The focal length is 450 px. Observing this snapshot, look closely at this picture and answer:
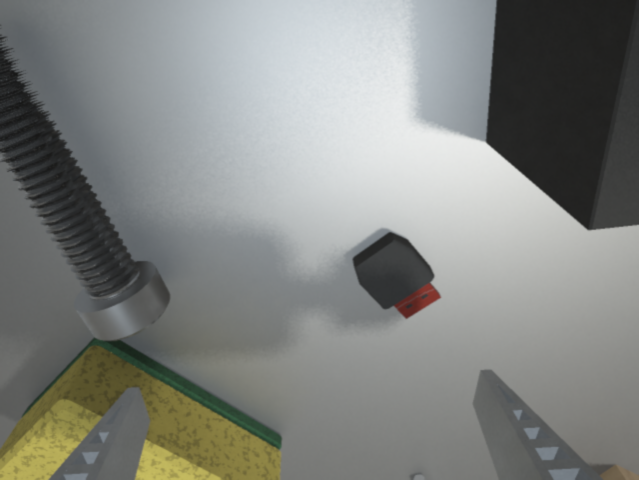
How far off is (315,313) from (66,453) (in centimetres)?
8.9

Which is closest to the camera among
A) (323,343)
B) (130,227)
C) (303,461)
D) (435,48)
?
(435,48)

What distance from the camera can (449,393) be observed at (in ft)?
0.59

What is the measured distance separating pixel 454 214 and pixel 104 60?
108 millimetres

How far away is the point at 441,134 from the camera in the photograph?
0.13m

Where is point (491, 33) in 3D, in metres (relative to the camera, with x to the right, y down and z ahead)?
(0.044, -0.053, 0.115)

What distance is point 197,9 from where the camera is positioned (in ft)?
0.36

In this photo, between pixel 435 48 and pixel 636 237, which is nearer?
pixel 435 48

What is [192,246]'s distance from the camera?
14.3cm

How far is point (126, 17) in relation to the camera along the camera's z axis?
0.11 metres

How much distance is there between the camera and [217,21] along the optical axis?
112mm

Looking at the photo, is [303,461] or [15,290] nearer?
[15,290]

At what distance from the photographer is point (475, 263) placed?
0.491 feet

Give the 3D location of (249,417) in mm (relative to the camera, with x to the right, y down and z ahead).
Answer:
(-28, 71, 181)

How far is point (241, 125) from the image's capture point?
12.5cm

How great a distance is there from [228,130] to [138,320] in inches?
2.35

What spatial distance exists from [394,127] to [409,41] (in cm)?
2.2

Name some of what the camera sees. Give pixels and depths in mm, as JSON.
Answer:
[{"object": "sponge", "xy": [176, 430], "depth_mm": 152}, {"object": "bolt", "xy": [75, 217], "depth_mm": 118}, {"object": "plug", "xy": [395, 275], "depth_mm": 141}]
